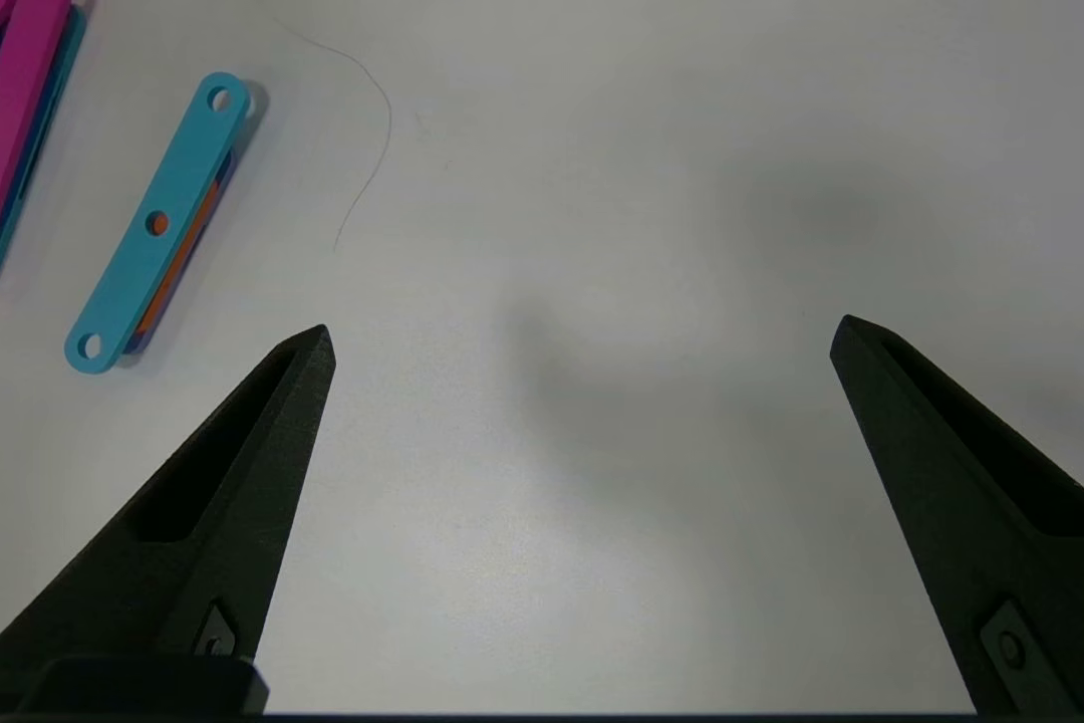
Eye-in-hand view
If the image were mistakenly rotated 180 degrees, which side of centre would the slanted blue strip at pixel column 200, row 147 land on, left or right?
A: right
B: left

A: right

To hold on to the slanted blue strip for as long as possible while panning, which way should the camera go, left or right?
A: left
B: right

A: left

